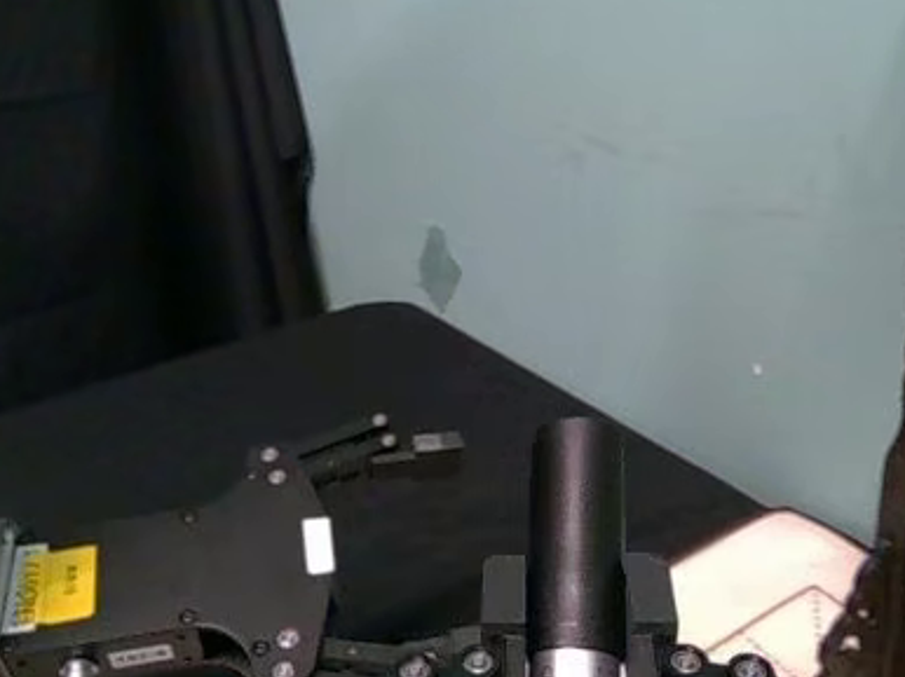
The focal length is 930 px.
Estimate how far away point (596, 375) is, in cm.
60.0
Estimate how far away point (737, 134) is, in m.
0.452
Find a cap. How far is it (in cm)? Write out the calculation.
Location: (577, 539)
Opposite edges: (576, 418), (576, 647)
Apparent size = 647 − 418 = 229 px
Actual size ≈ 4.0 cm
Distance = focal length × actual size / apparent size = 930 × 4.0 / 229 = 16.2 cm
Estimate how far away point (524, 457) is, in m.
0.553
